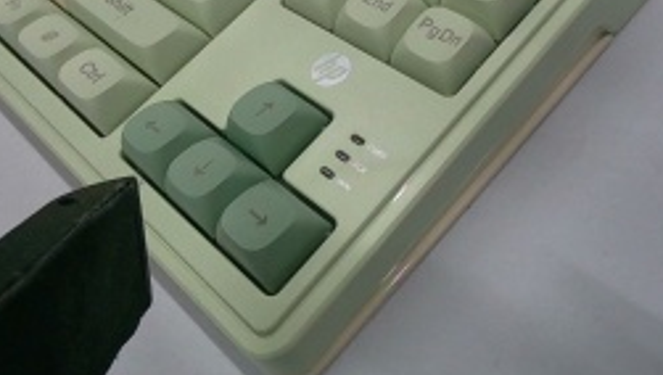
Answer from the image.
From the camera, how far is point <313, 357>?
Approx. 0.120 metres.
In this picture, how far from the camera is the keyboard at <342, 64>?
Approx. 0.133 metres.
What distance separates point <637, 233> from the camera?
Approx. 0.127 metres.
